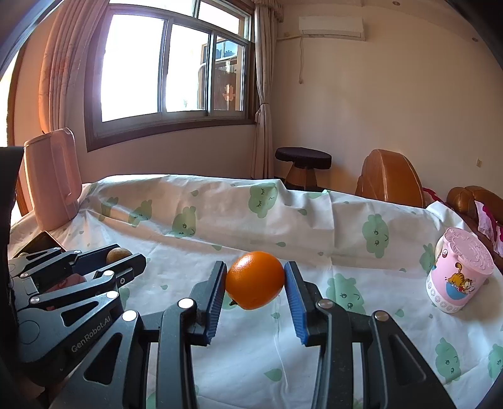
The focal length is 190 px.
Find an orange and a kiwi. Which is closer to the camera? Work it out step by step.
Orange: at (255, 278), depth ≈ 10.6 cm
Kiwi: at (119, 253), depth ≈ 13.6 cm
Comparison: 10.6 < 13.6
Closer to the camera: orange
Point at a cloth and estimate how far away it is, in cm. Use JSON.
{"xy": [367, 253], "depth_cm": 22.6}
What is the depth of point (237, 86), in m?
1.80
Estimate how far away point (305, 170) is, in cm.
187.6
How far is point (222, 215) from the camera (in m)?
0.28
